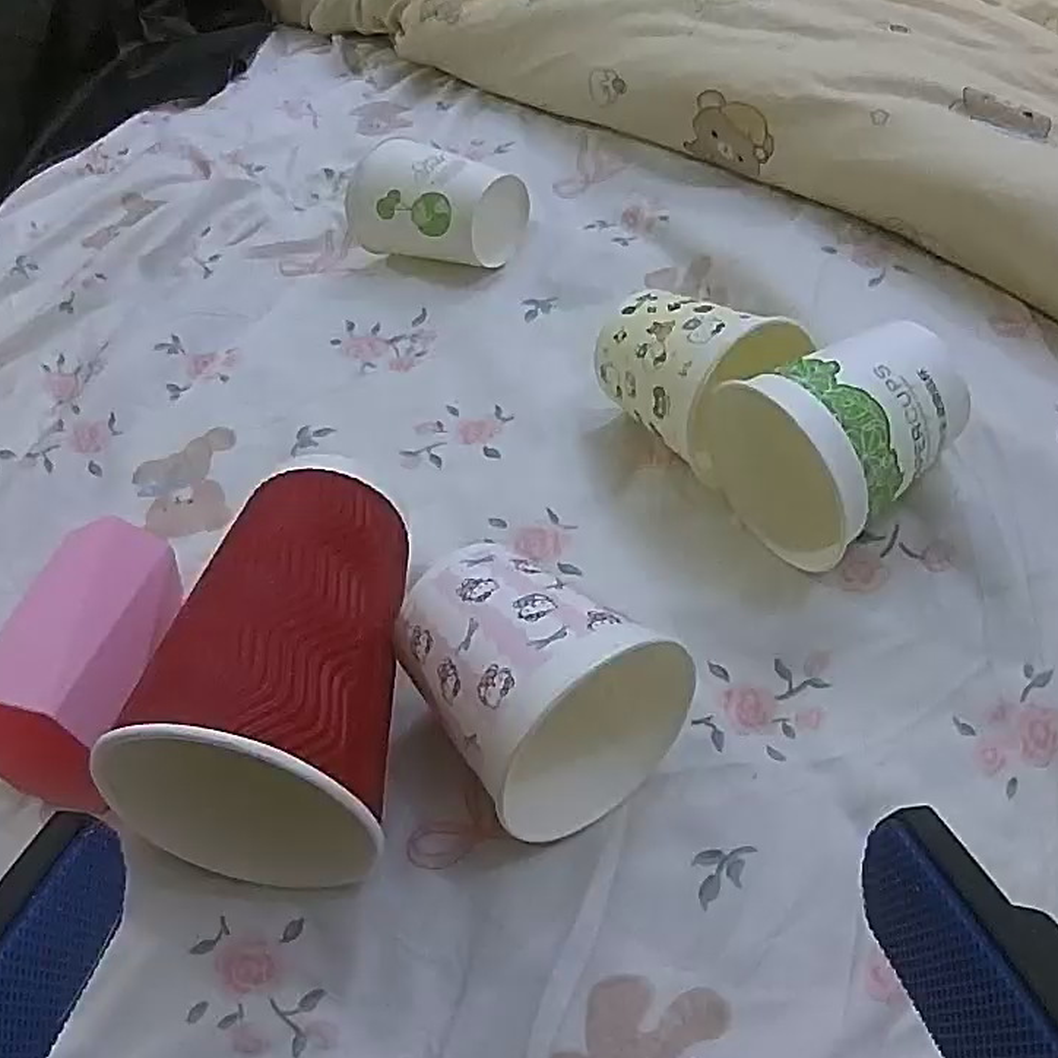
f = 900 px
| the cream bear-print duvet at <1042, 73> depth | 15.2 inches |
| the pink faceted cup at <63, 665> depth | 10.5 inches |
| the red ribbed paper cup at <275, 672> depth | 9.2 inches |
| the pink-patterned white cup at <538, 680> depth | 8.9 inches |
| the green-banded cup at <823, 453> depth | 10.4 inches |
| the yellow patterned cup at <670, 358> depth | 12.5 inches |
